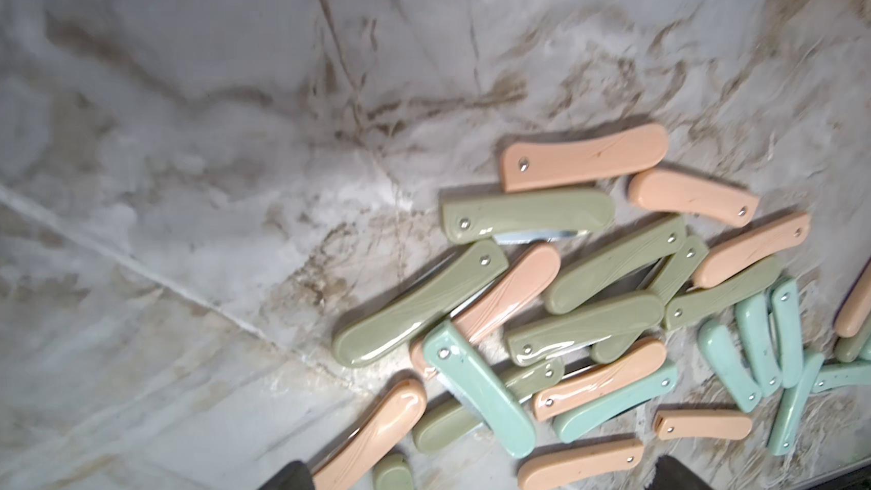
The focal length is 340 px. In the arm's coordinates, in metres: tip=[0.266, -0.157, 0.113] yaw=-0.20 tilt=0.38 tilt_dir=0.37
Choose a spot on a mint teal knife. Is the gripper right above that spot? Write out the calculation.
Mint teal knife: at (465, 376)
Going straight down, the gripper lands at: (428, 342)
Gap right in the image ≈ 0.018 m
Gap up in the image ≈ -0.020 m
Image right, in the arm's axes = (cos(yaw), sin(yaw)) = (cos(-0.20), sin(-0.20)) = (0.980, -0.199)
Image up, in the arm's axes = (-sin(yaw), cos(yaw)) = (0.199, 0.980)
Move = gap right × image right + gap up × image up = 0.018 × (0.980, -0.199) + (-0.020) × (0.199, 0.980) = (0.014, -0.023) m
Goal = tip + move = (0.266, -0.157) + (0.014, -0.023) = (0.280, -0.180) m
Distance to move = √(0.014² + (-0.023)²) = 0.027 m
Lined up (within 0.02 m)? 0.027 ≥ 0.02, so no
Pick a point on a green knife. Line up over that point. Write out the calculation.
Green knife: at (575, 423)
Going straight down, the gripper lands at: (428, 342)
Gap right in the image ≈ 0.095 m
Gap up in the image ≈ -0.071 m
Image right, in the arm's axes = (cos(yaw), sin(yaw)) = (cos(-0.20), sin(-0.20)) = (0.980, -0.199)
Image up, in the arm's axes = (-sin(yaw), cos(yaw)) = (0.199, 0.980)
Move = gap right × image right + gap up × image up = 0.095 × (0.980, -0.199) + (-0.071) × (0.199, 0.980) = (0.079, -0.088) m
Goal = tip + move = (0.266, -0.157) + (0.079, -0.088) = (0.345, -0.245) m
Distance to move = √(0.079² + (-0.088)²) = 0.118 m
Lined up before moving (within 0.02 m)? 0.118 ≥ 0.02, so no
